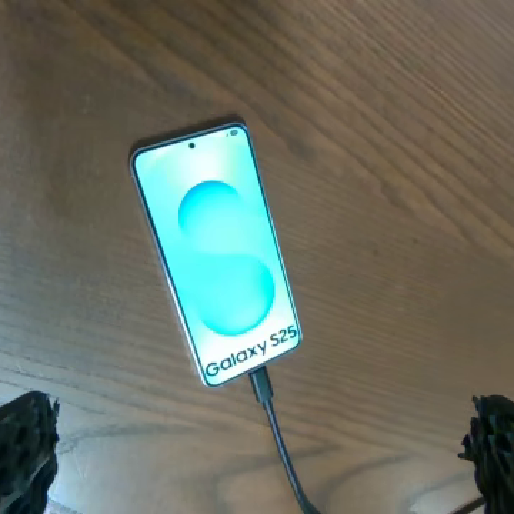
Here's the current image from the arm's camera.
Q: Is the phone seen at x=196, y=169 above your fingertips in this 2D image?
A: yes
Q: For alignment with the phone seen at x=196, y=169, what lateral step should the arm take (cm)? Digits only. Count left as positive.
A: +3.6
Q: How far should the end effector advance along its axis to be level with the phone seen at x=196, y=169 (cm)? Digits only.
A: 17.8
